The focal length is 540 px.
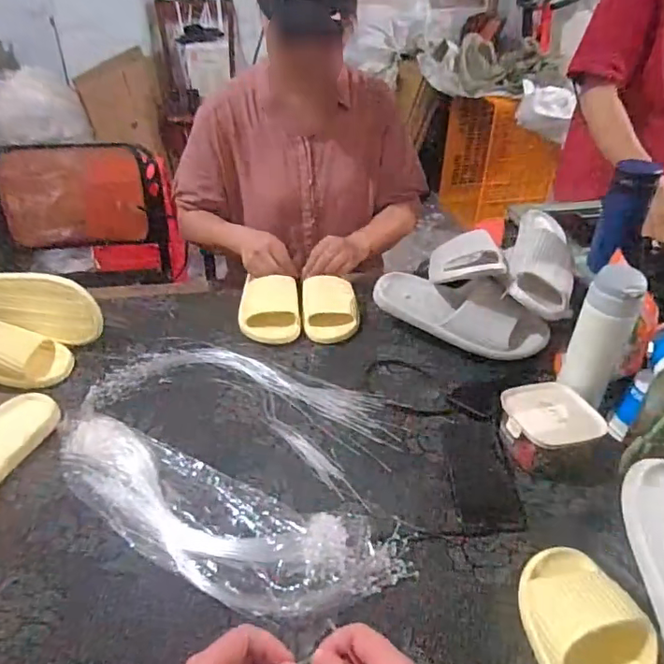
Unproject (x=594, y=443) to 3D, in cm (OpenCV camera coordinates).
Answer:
(32.7, 13.9, 67.4)

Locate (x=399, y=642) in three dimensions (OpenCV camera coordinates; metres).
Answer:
(0.065, 0.298, 0.519)

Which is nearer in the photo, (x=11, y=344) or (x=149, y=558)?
(x=149, y=558)

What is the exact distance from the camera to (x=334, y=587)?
54.7 centimetres

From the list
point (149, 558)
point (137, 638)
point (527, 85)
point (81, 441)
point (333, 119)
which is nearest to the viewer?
point (137, 638)

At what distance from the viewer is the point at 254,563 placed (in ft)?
1.858

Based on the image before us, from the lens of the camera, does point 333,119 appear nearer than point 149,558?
No

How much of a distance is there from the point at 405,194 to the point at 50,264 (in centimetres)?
166.7

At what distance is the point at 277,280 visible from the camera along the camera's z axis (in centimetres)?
95.9

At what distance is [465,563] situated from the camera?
588 millimetres

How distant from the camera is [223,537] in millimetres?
593

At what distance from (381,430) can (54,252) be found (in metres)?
1.959

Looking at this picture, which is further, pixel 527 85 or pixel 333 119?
pixel 527 85

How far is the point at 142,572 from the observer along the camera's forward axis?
0.558 m

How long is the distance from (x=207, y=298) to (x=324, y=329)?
0.859 feet

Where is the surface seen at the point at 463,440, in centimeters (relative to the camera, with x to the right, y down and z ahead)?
(17.8, 14.6, 73.1)

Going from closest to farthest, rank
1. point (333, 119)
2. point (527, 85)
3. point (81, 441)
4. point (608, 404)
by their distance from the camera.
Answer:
point (81, 441) < point (608, 404) < point (333, 119) < point (527, 85)

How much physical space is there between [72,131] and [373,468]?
215.7cm

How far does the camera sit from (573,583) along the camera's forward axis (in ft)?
1.805

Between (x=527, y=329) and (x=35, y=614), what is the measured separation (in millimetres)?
734

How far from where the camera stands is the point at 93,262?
216.8 cm

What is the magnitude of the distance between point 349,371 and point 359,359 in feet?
0.119

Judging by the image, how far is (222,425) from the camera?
29.30 inches
